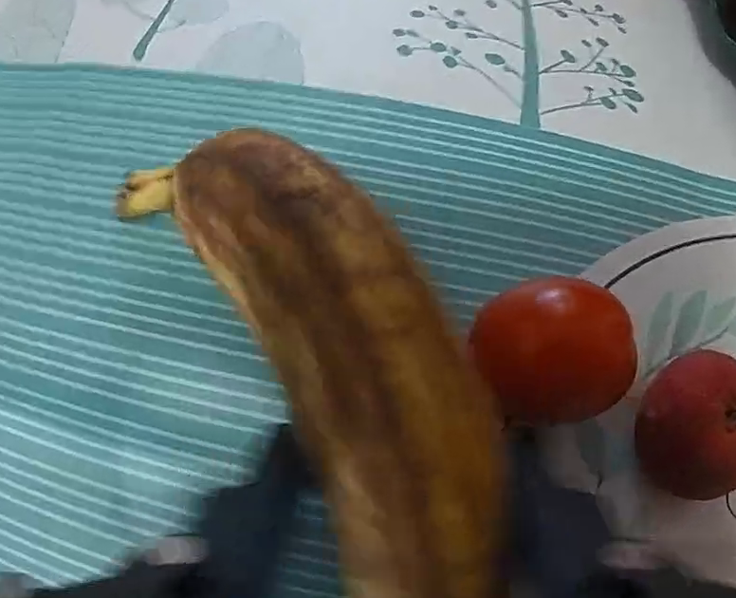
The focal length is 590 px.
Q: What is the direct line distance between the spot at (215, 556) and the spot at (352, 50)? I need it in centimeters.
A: 15.0 cm
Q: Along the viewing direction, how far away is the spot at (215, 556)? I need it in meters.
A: 0.078 m
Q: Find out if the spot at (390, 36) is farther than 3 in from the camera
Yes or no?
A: yes
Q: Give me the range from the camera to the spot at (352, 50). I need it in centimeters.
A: 17.2 cm
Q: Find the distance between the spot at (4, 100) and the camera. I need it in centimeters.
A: 16.4 cm
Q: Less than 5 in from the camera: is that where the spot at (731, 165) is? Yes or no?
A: no
